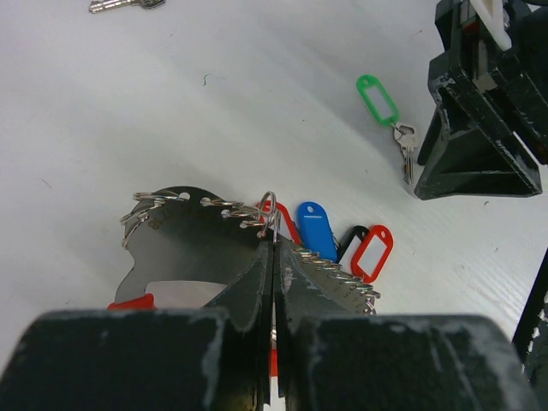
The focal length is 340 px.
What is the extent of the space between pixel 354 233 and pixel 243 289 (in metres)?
0.159

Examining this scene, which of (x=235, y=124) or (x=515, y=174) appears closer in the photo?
(x=515, y=174)

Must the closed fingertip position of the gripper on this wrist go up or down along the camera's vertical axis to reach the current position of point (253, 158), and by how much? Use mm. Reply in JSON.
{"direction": "up", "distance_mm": 51}

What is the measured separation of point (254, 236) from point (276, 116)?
11.5 cm

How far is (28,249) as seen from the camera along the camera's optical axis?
7.25 inches

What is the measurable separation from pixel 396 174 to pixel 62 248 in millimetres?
234

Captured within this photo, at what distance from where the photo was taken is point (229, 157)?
22.9 cm

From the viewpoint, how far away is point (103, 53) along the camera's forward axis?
0.727 feet

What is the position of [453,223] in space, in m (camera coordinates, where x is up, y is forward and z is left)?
(-0.015, 0.267, -0.140)

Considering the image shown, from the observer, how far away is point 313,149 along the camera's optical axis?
9.76 inches

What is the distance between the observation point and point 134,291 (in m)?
0.188

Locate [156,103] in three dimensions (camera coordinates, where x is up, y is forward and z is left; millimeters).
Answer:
(68, 224, 83)

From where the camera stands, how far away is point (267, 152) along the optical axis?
0.778 ft

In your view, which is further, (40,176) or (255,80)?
(255,80)

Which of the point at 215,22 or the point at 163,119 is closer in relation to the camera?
the point at 163,119

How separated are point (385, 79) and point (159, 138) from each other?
19.1cm

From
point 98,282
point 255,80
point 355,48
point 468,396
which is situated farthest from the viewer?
point 355,48

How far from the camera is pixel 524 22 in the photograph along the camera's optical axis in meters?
0.149

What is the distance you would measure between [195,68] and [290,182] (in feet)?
0.349

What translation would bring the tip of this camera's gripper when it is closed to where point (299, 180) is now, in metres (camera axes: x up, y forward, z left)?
(0.037, 0.090, -0.017)

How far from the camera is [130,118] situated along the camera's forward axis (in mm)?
217

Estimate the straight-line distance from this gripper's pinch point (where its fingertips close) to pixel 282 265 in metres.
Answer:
0.040

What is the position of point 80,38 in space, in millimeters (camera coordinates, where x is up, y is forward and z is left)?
(111, 220, 133)

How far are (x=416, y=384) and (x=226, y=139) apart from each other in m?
0.216

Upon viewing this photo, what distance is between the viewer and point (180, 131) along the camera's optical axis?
0.733 ft

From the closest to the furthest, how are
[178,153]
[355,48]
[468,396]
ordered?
1. [468,396]
2. [178,153]
3. [355,48]

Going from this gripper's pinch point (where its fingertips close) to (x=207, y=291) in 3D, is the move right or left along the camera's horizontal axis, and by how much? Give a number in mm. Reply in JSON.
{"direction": "left", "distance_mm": 38}
